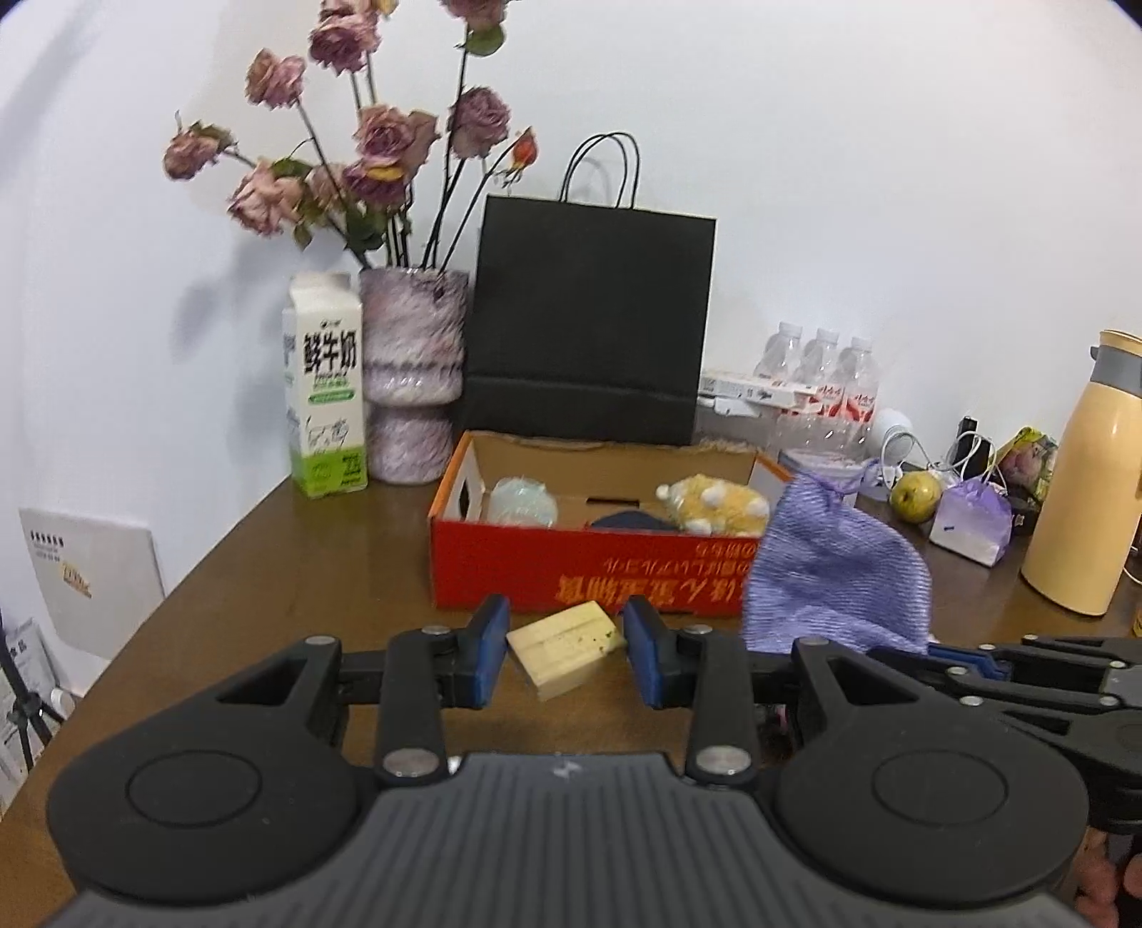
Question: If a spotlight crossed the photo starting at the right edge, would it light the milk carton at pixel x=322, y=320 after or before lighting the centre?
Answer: After

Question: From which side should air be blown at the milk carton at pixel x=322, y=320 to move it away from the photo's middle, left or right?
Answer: Right

